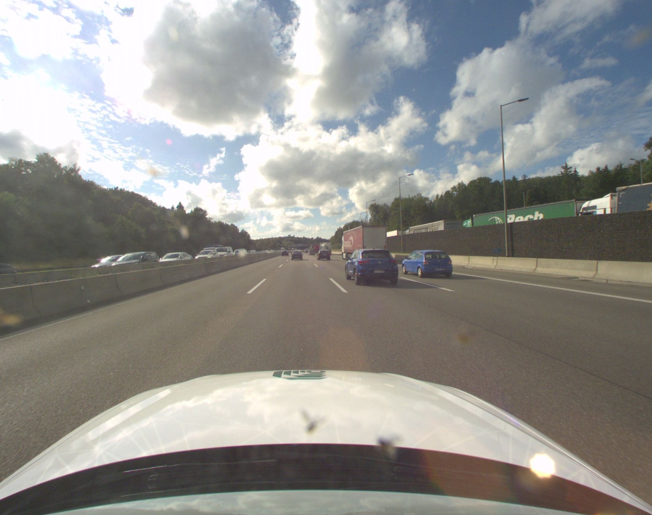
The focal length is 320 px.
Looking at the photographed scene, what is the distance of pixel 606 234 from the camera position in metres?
19.6

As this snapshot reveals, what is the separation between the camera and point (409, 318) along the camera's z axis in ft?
23.7

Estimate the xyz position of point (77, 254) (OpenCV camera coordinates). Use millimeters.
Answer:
(-48201, -551, 57632)

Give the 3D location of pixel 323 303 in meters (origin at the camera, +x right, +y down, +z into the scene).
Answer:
(-0.14, 1.27, 9.07)

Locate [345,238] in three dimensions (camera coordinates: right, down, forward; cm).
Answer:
(245, -270, 4683)

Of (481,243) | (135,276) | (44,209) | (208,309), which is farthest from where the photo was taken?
(44,209)

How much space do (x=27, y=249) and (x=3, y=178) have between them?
23.9 meters

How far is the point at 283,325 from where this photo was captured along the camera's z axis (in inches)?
256

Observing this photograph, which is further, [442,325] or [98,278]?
[98,278]

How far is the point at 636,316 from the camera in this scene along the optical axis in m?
7.56

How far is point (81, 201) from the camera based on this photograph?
68467mm

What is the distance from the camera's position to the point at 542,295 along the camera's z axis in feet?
34.7

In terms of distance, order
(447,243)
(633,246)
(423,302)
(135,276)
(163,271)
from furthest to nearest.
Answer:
(447,243), (633,246), (163,271), (135,276), (423,302)

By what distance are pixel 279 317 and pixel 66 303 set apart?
5.85 meters

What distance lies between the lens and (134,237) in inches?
2474

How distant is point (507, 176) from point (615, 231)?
9097mm

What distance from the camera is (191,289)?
12420 millimetres

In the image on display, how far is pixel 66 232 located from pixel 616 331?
78.1 metres

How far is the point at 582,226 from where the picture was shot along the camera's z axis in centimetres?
2095

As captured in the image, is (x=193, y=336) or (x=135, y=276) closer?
(x=193, y=336)

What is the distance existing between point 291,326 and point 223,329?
135 centimetres

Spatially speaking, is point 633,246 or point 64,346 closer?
point 64,346

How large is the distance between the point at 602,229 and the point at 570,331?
17752mm
